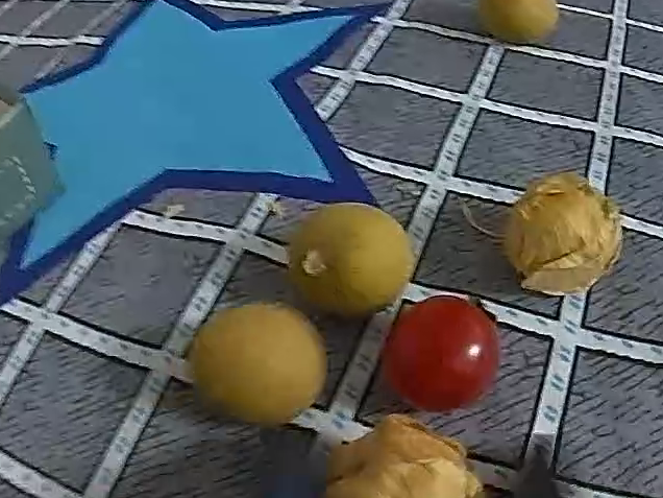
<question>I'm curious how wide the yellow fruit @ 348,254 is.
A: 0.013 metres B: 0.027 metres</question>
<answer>B: 0.027 metres</answer>
